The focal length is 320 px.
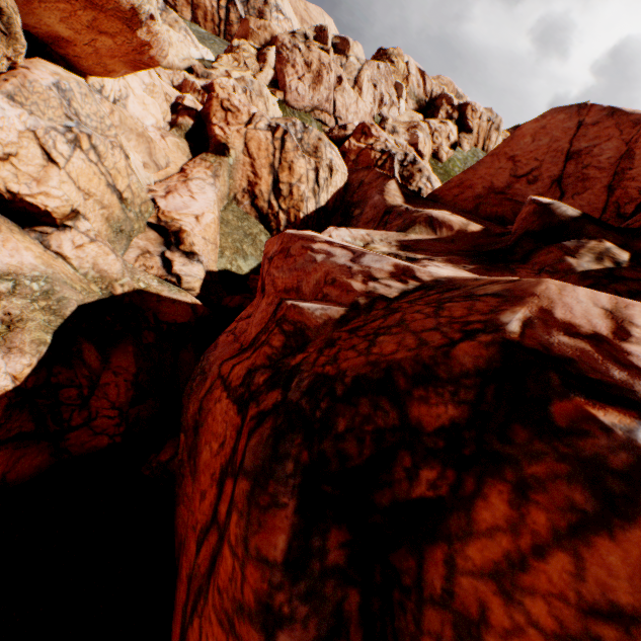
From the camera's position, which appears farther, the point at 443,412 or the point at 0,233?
the point at 0,233

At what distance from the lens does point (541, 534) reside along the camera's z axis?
10.4 feet

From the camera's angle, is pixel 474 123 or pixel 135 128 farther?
pixel 474 123

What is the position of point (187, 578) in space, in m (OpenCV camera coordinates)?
(-2.87, 5.60, 7.04)

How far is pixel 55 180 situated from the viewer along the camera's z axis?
11.6m

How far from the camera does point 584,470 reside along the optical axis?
3052 mm

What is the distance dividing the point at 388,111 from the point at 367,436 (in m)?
53.2

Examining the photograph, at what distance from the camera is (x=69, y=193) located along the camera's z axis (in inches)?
474

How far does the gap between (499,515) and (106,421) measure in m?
11.7

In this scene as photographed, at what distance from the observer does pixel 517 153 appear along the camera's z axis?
82.6 feet

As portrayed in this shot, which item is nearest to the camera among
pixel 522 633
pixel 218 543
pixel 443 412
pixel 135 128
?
pixel 522 633

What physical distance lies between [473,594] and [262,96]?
3592 cm

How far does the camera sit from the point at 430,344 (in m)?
4.66

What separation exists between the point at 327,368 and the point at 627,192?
23096 millimetres

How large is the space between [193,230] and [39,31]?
921 cm

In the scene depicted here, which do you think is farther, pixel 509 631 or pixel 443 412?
pixel 443 412

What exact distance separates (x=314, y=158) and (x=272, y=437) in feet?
82.0

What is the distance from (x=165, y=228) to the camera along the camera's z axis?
1705cm

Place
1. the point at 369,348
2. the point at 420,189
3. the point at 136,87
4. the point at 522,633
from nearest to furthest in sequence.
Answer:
the point at 522,633, the point at 369,348, the point at 136,87, the point at 420,189

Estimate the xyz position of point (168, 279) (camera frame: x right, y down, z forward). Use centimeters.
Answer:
(-753, -201, 1605)

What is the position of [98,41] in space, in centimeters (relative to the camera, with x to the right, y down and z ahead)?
(-918, -1158, 1334)

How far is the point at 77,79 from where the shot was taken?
13310 mm

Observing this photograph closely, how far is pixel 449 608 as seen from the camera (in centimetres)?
353
